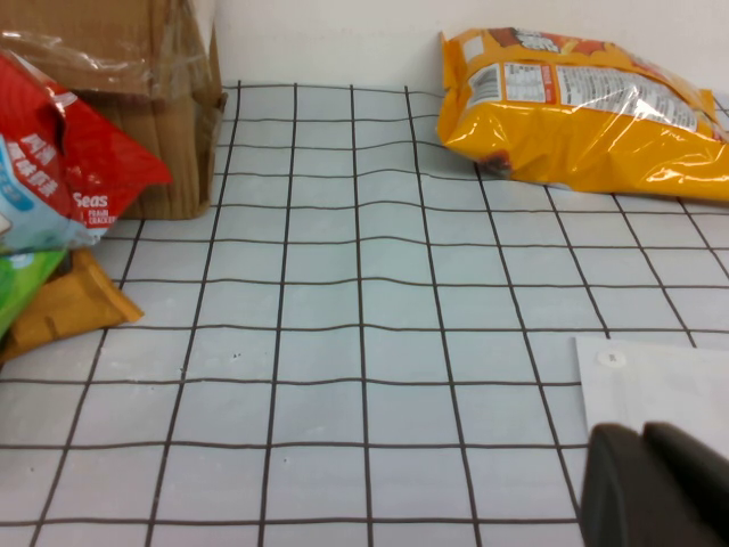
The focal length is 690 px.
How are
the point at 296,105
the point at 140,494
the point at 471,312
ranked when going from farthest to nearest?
1. the point at 296,105
2. the point at 471,312
3. the point at 140,494

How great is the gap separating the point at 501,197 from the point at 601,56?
157 mm

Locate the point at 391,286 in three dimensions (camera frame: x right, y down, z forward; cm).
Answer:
(1.9, 0.0, 44.9)

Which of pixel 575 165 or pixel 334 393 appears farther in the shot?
pixel 575 165

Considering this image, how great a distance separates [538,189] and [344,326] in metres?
0.22

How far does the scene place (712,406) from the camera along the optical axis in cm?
39.6

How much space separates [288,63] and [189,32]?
0.26m

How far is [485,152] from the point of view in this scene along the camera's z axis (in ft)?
1.69

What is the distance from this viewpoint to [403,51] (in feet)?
2.05

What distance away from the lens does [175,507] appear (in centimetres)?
32.6

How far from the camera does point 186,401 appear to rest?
0.37m

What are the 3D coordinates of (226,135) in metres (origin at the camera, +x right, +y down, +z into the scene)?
(-0.112, -0.125, 0.570)

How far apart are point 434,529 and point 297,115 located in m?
0.39

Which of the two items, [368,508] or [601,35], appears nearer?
[368,508]

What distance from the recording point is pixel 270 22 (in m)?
0.60

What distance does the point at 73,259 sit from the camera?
14.90 inches

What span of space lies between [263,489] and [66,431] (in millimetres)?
106

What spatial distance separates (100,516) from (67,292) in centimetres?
12.3

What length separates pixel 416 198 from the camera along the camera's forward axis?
524 mm

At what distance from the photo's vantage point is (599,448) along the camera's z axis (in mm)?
110

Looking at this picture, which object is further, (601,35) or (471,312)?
(601,35)

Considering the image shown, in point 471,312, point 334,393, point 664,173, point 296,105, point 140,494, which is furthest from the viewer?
point 296,105

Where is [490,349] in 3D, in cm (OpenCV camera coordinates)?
(7.7, 3.7, 41.5)
